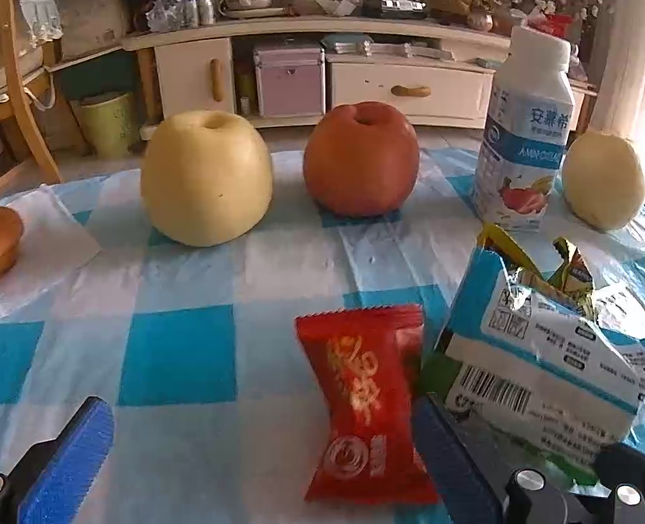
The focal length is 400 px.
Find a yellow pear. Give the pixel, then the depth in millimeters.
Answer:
(205, 176), 191 millimeters

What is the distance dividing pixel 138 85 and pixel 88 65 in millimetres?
202

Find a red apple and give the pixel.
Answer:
[359, 160]

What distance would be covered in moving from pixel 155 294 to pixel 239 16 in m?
1.166

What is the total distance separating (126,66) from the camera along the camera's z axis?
1.079 metres

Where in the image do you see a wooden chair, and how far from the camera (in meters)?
[15, 80], 0.784 meters

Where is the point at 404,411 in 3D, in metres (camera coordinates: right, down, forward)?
(0.030, 0.052, 0.131)

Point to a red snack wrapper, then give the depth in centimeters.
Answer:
[366, 414], 12.6 centimeters

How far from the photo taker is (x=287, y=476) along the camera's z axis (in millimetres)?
132

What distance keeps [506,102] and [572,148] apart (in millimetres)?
101

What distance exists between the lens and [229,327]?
0.185 metres

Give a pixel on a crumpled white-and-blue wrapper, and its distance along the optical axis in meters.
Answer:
[551,355], 0.130 meters

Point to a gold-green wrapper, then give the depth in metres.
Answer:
[567,268], 0.173 metres

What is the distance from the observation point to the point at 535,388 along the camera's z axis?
129 mm

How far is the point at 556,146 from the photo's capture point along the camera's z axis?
0.695ft

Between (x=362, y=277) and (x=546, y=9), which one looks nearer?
(x=362, y=277)

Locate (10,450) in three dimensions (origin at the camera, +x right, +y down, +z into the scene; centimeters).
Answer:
(-13.8, 8.4, 12.1)

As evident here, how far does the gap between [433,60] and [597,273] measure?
47.64 inches

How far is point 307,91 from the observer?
1.166 m

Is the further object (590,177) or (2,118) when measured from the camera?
(2,118)

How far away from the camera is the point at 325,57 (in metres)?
1.128

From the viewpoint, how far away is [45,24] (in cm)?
81.5
